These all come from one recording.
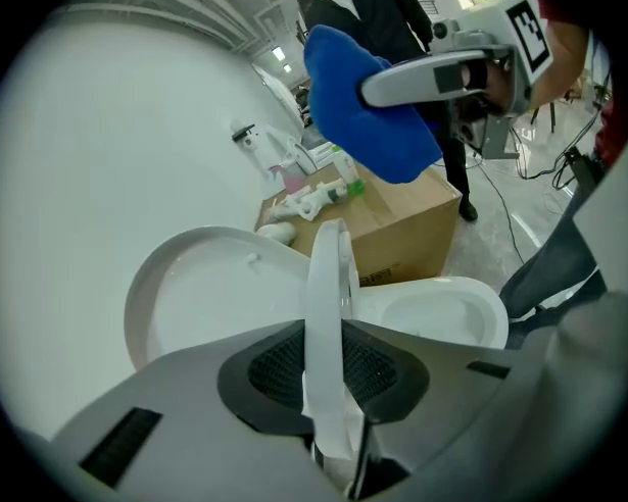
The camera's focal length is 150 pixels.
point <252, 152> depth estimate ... 106.9 centimetres
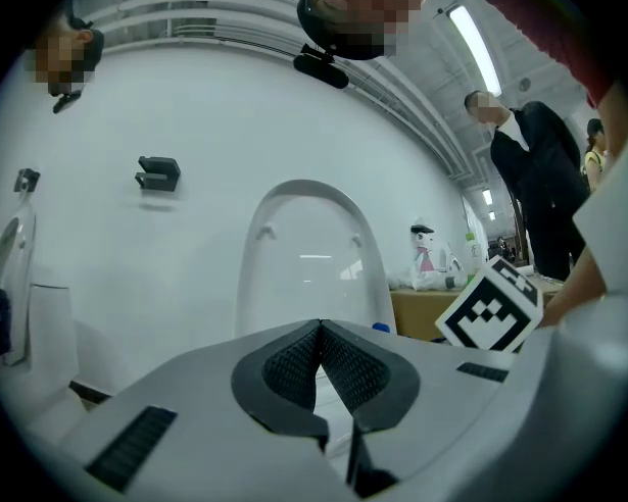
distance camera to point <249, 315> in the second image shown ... 31.9 centimetres
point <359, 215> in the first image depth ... 47.9 centimetres
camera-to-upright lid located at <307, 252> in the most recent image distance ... 42.0 centimetres
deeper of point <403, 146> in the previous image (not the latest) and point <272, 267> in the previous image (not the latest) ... point <272, 267> in the previous image (not the latest)
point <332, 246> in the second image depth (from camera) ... 45.4 centimetres
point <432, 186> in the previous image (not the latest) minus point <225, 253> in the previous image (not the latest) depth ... 6.2 centimetres
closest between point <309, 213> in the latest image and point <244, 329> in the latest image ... point <244, 329> in the latest image
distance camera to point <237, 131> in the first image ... 91.5 centimetres
